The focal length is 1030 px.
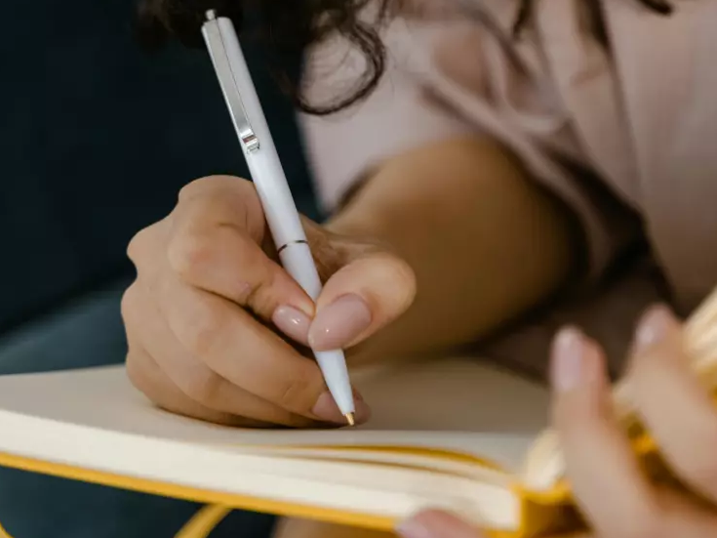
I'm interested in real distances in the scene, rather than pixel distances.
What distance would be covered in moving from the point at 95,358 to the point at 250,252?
12.5 inches

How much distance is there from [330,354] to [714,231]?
0.28 m

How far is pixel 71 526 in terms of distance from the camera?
63 cm

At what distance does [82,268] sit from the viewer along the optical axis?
75 cm

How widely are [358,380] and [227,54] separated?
0.17 m

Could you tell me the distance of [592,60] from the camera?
56 centimetres

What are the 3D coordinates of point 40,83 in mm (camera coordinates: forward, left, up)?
(693, 209, 123)

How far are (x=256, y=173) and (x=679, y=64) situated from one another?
0.83 feet

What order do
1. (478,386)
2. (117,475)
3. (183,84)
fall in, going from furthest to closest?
(183,84), (478,386), (117,475)

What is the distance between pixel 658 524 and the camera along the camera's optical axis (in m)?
0.27

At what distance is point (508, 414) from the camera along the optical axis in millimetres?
452

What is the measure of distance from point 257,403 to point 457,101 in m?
0.27

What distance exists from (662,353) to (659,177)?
1.09 ft

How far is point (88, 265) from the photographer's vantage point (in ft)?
2.46

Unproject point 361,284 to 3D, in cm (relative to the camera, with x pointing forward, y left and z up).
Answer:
(39, 0, -1)

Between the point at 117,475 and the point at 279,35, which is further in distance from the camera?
the point at 279,35

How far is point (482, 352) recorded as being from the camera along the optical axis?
604 millimetres

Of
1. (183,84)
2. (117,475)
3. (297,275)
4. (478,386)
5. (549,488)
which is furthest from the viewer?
(183,84)

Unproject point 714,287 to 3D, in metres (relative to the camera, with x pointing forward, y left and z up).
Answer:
(0.58, -0.21, -0.01)

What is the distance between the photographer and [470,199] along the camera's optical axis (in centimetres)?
62

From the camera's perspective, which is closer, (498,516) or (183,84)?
(498,516)

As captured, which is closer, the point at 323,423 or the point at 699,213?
the point at 323,423

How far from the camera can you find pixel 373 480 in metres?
0.30
